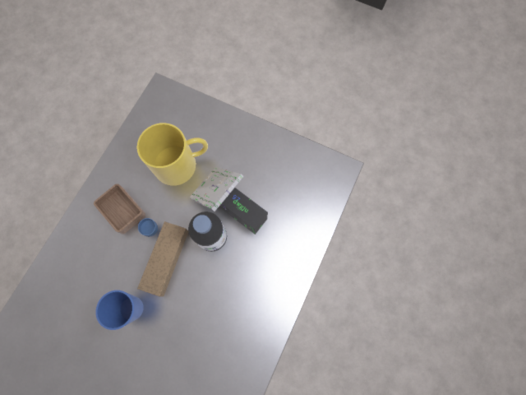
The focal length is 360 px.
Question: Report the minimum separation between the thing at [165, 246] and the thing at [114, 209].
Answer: 2.1 inches

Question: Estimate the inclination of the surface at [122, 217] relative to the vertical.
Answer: 90°

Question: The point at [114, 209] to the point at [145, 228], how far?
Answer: 3.1 inches

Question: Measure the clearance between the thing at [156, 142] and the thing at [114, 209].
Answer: 2.6 inches

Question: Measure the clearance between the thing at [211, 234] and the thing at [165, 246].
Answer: 0.7 inches

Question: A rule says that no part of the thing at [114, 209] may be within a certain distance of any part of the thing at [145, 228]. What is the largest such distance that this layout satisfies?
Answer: 0.3 inches

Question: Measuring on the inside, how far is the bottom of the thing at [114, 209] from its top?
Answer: 0.8 inches

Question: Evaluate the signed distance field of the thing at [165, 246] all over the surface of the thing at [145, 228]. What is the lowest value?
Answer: 0.6 inches

